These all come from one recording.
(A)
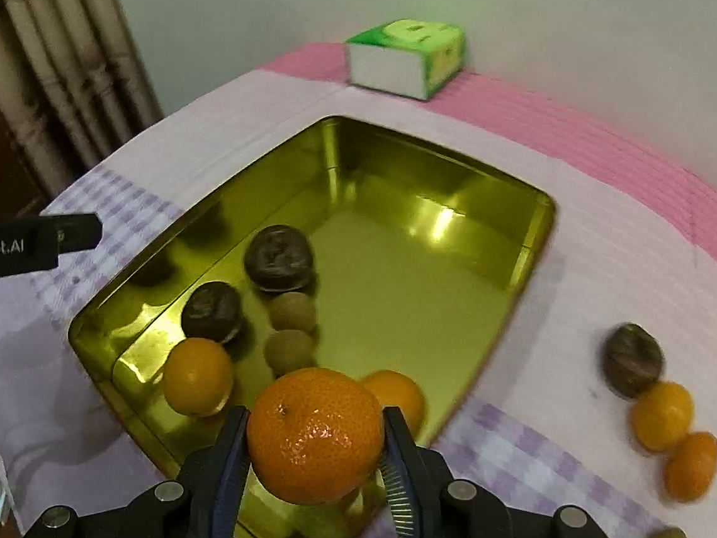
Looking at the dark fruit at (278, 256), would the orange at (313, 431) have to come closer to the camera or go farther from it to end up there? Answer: farther
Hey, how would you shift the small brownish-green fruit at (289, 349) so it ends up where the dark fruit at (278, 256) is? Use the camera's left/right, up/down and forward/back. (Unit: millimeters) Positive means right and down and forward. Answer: -8, -50, 32
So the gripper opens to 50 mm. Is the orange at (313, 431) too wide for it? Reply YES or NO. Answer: NO.
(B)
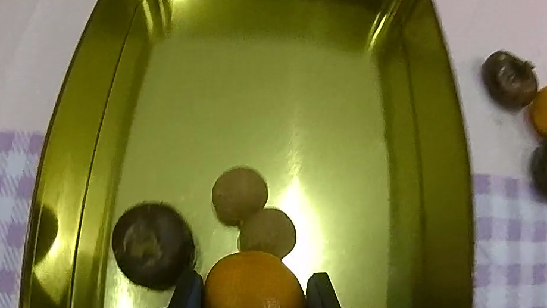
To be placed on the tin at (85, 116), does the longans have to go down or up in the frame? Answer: up
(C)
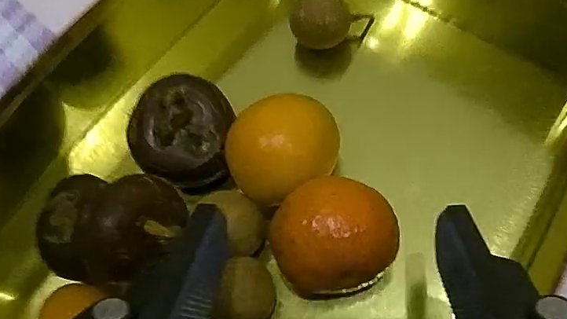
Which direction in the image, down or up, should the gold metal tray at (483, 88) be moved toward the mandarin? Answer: down
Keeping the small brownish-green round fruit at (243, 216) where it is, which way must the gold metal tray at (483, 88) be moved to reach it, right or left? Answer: left
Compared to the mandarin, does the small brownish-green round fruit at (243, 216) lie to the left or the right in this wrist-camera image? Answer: left
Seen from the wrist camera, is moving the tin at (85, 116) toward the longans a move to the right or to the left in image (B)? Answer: right
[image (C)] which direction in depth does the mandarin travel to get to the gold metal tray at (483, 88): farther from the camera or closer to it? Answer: farther
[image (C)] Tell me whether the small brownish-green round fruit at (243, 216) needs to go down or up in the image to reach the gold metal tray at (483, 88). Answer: up
